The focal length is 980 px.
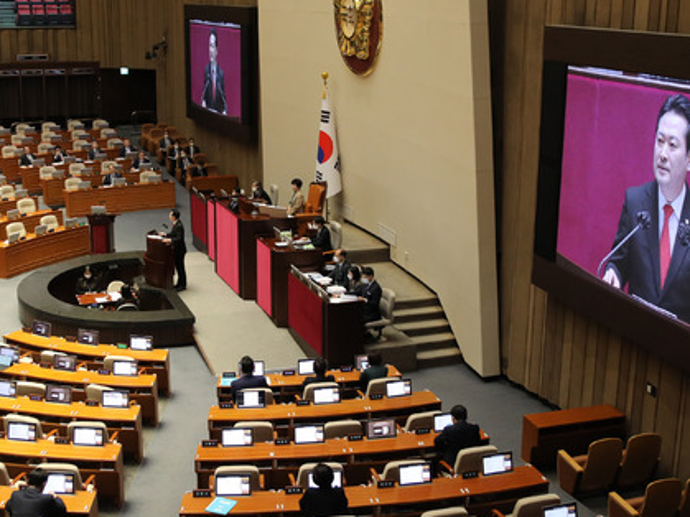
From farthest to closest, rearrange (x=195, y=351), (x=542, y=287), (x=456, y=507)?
(x=195, y=351) → (x=542, y=287) → (x=456, y=507)

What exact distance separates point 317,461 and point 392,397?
1.97 m

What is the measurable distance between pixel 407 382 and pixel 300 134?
27.4 ft

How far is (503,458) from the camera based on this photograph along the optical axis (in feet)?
29.8

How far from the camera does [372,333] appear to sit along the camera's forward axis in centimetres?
1335

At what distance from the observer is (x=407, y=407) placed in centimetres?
1081

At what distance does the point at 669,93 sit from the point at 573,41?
157 centimetres

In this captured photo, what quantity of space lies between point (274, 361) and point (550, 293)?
3962mm

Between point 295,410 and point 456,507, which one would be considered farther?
point 295,410

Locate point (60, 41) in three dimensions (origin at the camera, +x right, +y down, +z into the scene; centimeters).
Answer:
(-884, -672, 2991)

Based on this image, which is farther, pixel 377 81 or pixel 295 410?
pixel 377 81

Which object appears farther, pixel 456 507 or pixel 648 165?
pixel 648 165

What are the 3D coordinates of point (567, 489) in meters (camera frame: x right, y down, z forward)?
(2.22, 2.32, 10.13)

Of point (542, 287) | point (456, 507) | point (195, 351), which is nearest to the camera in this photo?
point (456, 507)

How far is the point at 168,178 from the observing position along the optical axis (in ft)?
79.6

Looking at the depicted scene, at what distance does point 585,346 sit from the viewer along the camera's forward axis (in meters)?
11.5

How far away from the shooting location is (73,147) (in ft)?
84.4

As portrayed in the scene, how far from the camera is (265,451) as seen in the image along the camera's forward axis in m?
9.44

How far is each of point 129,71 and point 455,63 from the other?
20.1 metres

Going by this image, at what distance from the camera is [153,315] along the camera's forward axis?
14.5 m

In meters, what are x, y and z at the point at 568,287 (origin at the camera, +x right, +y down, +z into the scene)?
(2.50, 0.32, 11.22)

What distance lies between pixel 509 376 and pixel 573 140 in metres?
3.53

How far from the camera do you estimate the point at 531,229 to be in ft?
40.0
